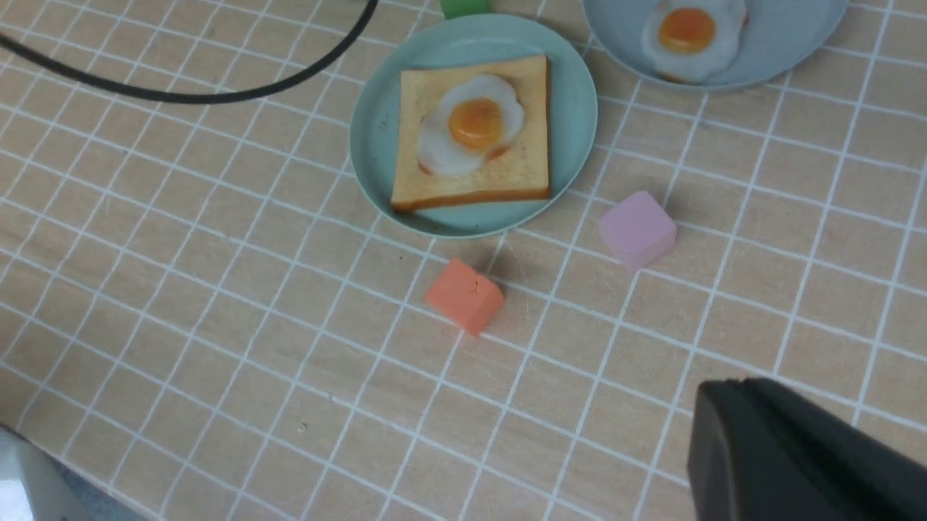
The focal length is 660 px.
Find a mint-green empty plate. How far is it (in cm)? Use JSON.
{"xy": [374, 137], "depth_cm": 52.1}
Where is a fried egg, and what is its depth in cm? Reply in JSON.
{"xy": [472, 123], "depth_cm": 46.8}
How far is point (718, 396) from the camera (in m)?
0.101
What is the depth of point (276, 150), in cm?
56.0
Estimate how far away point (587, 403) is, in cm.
42.6
